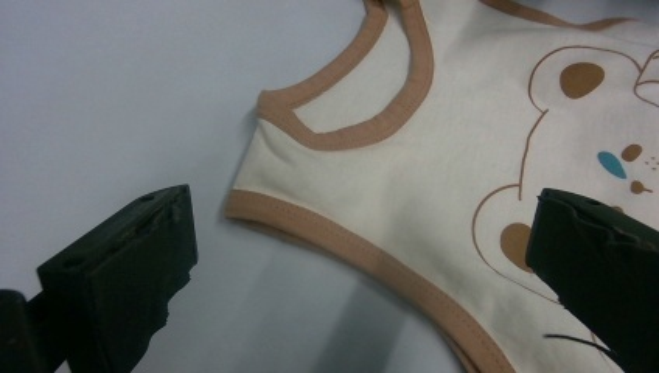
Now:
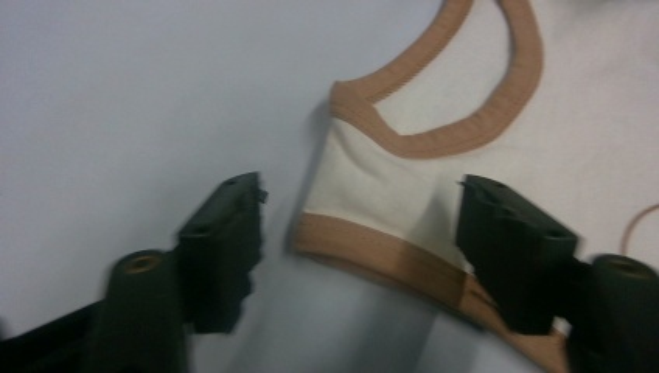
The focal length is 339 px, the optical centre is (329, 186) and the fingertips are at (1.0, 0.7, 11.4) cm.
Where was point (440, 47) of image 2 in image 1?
[353, 64]
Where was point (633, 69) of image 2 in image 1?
[500, 86]
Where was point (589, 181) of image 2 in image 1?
[457, 169]
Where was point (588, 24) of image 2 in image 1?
[471, 49]
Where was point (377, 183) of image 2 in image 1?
[289, 167]
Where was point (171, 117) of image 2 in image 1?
[129, 119]
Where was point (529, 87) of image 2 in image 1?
[419, 98]
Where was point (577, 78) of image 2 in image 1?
[457, 91]
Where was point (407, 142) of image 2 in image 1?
[320, 138]
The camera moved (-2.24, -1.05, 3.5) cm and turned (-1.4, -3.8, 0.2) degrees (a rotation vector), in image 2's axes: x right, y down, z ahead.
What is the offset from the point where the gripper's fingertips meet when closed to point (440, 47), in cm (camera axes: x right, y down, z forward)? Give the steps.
Match in image 1: (353, 64)
Lens distortion: small
Without the rotation = (353, 64) rotated by (1.4, 3.8, -0.2) degrees = (376, 54)
Parallax in x = 376 - 440 = -64 px
Pixels from centre = 376 - 329 = 47 px
Depth = (focal length × move right - pixels from centre × move ahead) / parallax = (339 × (-2.24) - 47 × 3.5) / (-64) = (-759.36 - 164.5) / (-64) = -923.86 / (-64) = 14.4 cm
Right of the camera = (x - centre x) × depth / focal length = (440 - 329) × 14.4 / 339 = 4.7 cm
Down from the camera = (y - centre y) × depth / focal length = (47 - 186) × 14.4 / 339 = -5.9 cm
From the fingertips = (right, down, depth) - fingertips = (4.7, -5.9, 14.4) - (1.0, 0.7, 11.4) = (3.7, -6.6, 3.0) cm
Is that point where the fingertips would close? no
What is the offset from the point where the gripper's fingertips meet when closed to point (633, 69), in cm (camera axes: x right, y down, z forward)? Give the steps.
Match in image 1: (500, 86)
Lens distortion: small
Without the rotation = (500, 86) rotated by (1.4, 3.8, -0.2) degrees = (530, 72)
Parallax in x = 530 - 633 = -103 px
Pixels from centre = 530 - 329 = 201 px
Depth = (focal length × move right - pixels from centre × move ahead) / parallax = (339 × (-2.24) - 201 × 3.5) / (-103) = (-759.36 - 703.5) / (-103) = -1462.86 / (-103) = 14.2 cm
Right of the camera ≈ 12.9 cm
Down from the camera ≈ -5.0 cm
From the fingertips = (right, down, depth) - fingertips = (12.9, -5.0, 14.2) - (1.0, 0.7, 11.4) = (11.9, -5.7, 2.8) cm
Is that point where the fingertips would close? no
